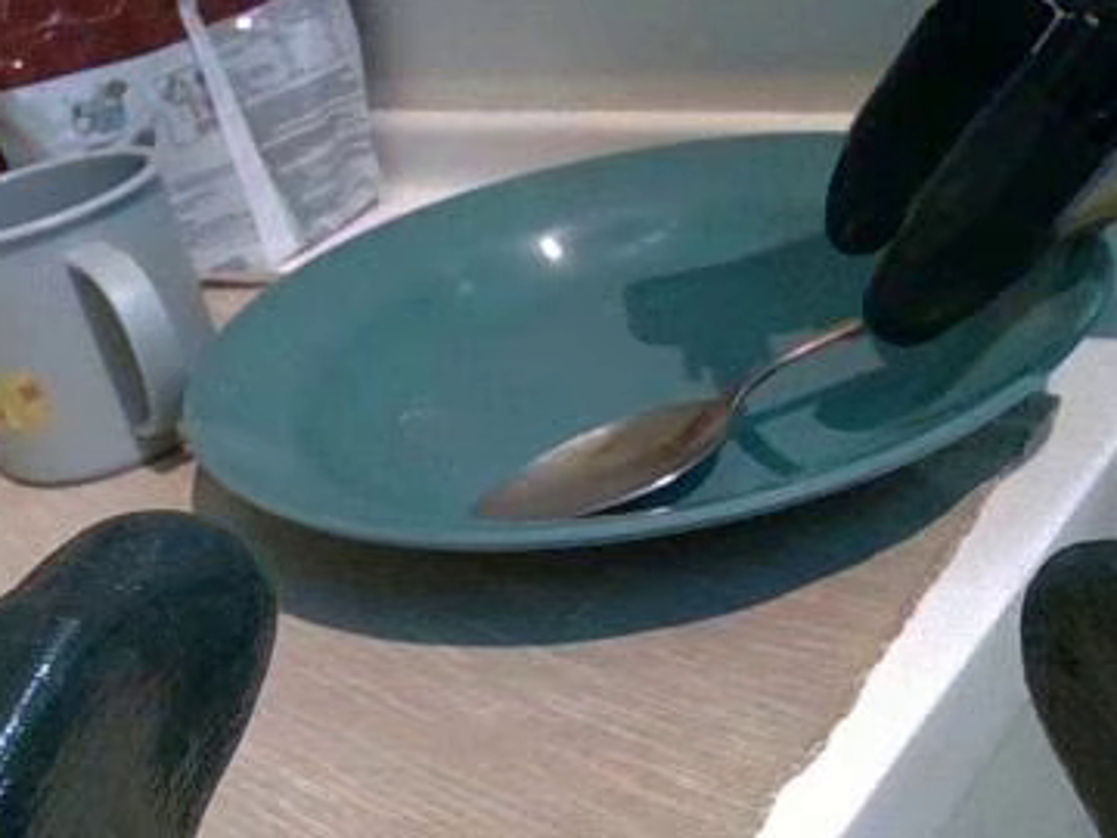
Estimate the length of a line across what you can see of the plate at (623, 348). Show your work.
True span ≈ 21.6 cm
Endpoints: (191, 435), (1107, 252)
Apparent span = √((1107 - 191)² + (435 - 252)²) = 934 px
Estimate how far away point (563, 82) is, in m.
0.49
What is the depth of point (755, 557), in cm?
26.6
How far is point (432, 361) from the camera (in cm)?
36.6
